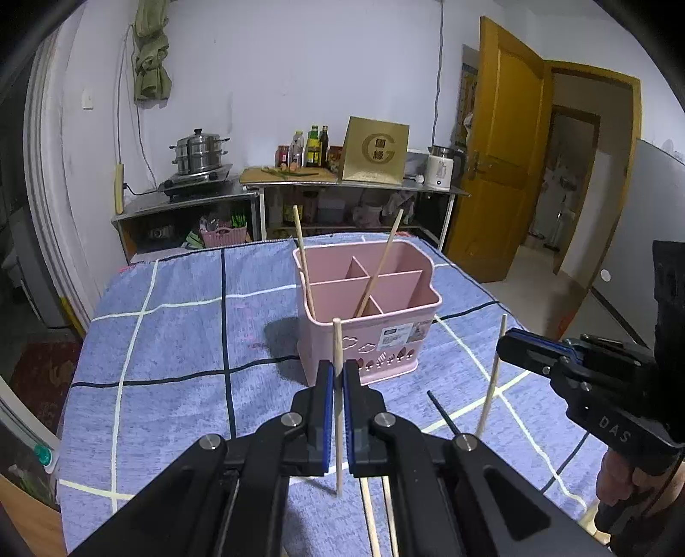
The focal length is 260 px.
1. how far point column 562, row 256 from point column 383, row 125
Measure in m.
~2.807 m.
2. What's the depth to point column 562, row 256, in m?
~2.278 m.
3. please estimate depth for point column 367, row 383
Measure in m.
~0.310 m.
